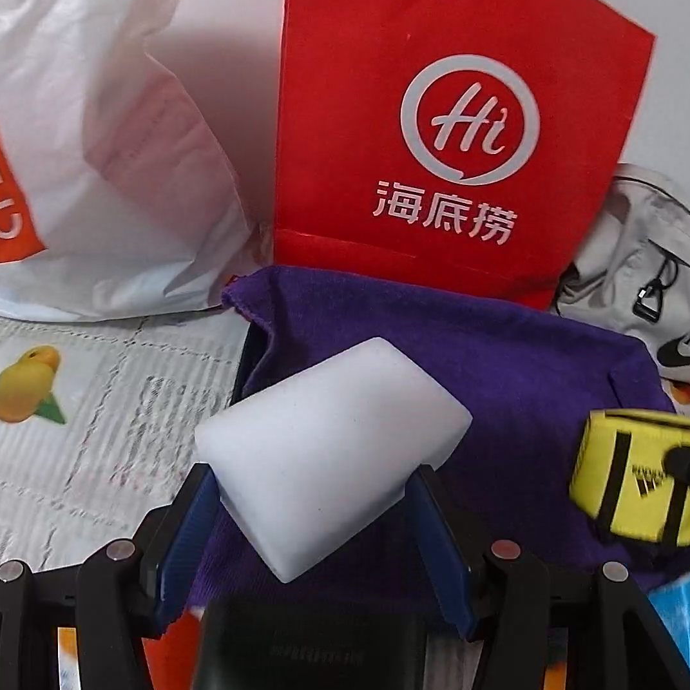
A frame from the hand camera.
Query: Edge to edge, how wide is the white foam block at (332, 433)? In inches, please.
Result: around 2.1 inches
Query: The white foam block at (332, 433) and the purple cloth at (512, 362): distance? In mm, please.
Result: around 217 millimeters
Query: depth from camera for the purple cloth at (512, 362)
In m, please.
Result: around 0.275 meters
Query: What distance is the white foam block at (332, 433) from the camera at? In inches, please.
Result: around 4.6 inches
